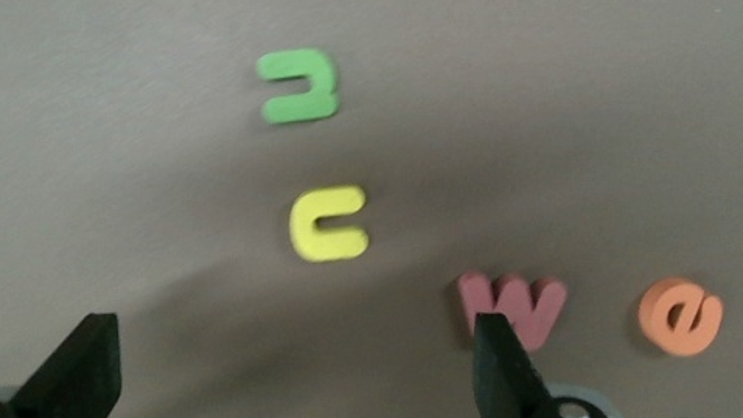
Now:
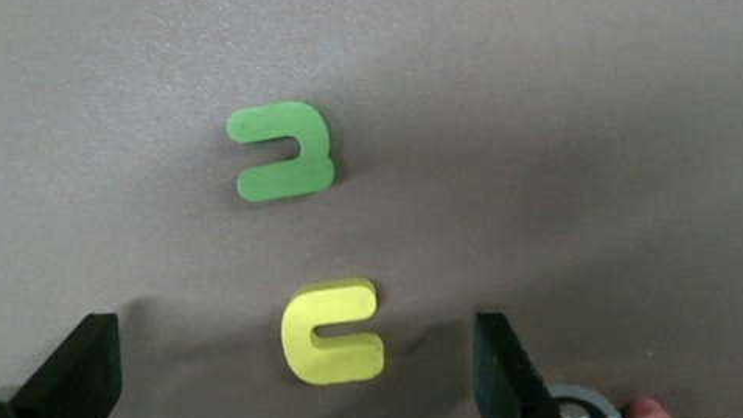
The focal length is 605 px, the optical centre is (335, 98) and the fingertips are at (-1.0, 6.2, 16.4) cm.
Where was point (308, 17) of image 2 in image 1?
out of view
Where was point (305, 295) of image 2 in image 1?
[310, 195]
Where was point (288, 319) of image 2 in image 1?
[295, 212]
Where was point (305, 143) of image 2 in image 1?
[316, 81]
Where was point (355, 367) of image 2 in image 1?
[344, 248]
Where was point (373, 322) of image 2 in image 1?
[361, 216]
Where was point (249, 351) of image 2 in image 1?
[263, 238]
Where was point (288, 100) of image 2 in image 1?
[303, 48]
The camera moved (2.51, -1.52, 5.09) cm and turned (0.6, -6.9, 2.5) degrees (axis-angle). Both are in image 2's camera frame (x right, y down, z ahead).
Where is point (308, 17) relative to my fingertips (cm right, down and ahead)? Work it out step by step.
Match in image 1: out of view, so can't triangulate
Depth ≈ 15.6 cm
Right of the camera = (x − centre x) × depth ÷ focal length = (308 − 335) × 15.6 ÷ 605 = -0.7 cm
Down from the camera = (y − centre y) × depth ÷ focal length = (17 − 98) × 15.6 ÷ 605 = -2.1 cm
From the fingertips = (right, down, depth) − fingertips = (-0.7, -2.1, 15.6) − (-1.0, 6.2, 16.4) = (0.3, -8.3, -0.8) cm
Between the fingers? no
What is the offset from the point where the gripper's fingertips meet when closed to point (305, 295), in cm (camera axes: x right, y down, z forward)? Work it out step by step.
Match in image 1: (310, 195)
Lens distortion: small
Without the rotation = (310, 195) rotated by (-0.6, 6.9, -2.5) degrees = (387, 201)
Disparity in y = 201 − 295 = -94 px
Pixels from centre = 201 − 98 = 103 px
Depth = (focal length × move down − pixels from centre × move ahead) ÷ disparity = (605 × (-1.52) − 103 × 5.09) ÷ (-94) = (-919.6 − 524.27) ÷ (-94) = -1443.87 ÷ (-94) = 15.4 cm
Right of the camera = (x − centre x) × depth ÷ focal length = (305 − 335) × 15.4 ÷ 605 = -0.8 cm
Down from the camera = (y − centre y) × depth ÷ focal length = (295 − 98) × 15.4 ÷ 605 = 5.0 cm
From the fingertips = (right, down, depth) − fingertips = (-0.8, 5.0, 15.4) − (-1.0, 6.2, 16.4) = (0.2, -1.2, -1.0) cm
Between the fingers? maybe
